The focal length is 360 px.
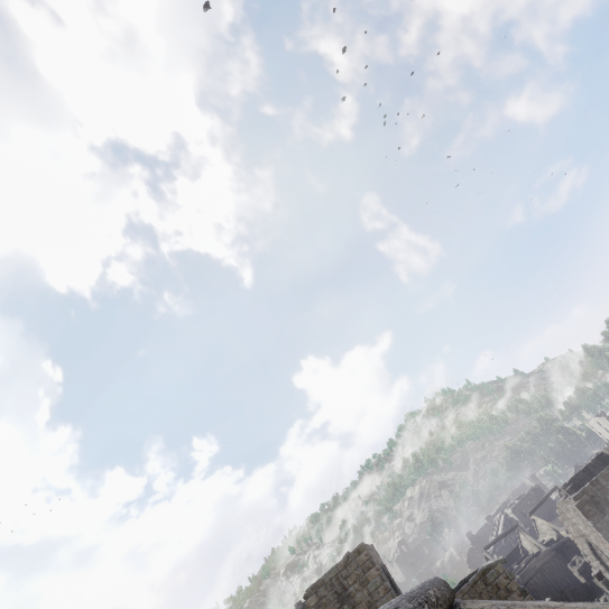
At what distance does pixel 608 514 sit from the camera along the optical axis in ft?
82.2

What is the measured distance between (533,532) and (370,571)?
4807cm

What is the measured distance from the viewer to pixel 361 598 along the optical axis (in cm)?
2028

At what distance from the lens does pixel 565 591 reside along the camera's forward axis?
3050cm

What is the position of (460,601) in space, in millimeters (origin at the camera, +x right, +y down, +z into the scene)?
(2003, 3674, 4630)

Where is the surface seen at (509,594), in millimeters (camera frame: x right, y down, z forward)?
(11121, 15255, 19450)

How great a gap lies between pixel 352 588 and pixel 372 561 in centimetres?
167

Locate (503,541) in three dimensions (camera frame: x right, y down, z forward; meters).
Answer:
(30.98, 35.70, 55.51)

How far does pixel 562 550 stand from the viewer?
132 feet

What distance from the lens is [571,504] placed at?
26.3 m

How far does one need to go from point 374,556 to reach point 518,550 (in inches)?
1324

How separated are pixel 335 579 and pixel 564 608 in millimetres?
20534

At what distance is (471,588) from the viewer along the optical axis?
20.0m

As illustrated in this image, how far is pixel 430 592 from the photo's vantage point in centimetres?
388

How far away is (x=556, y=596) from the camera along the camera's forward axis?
30501 mm

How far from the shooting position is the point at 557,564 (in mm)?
36208
